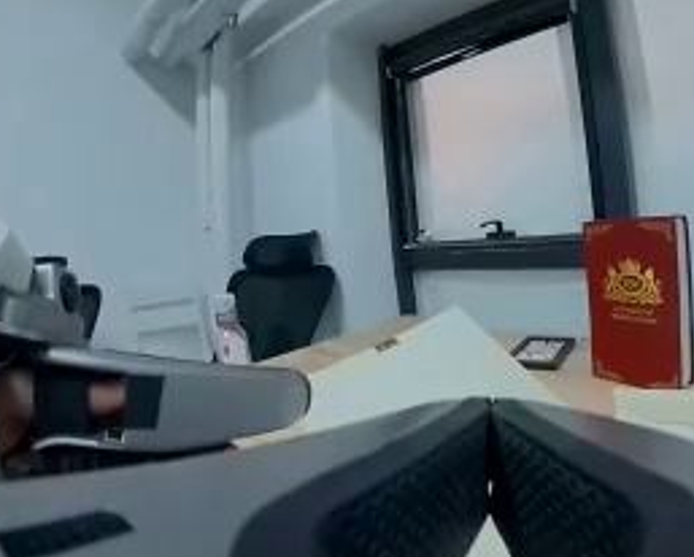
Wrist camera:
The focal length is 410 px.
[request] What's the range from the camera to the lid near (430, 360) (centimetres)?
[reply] 51.5
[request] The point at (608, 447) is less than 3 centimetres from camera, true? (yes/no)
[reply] no
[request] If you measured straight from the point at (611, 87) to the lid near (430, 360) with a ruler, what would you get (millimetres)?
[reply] 935
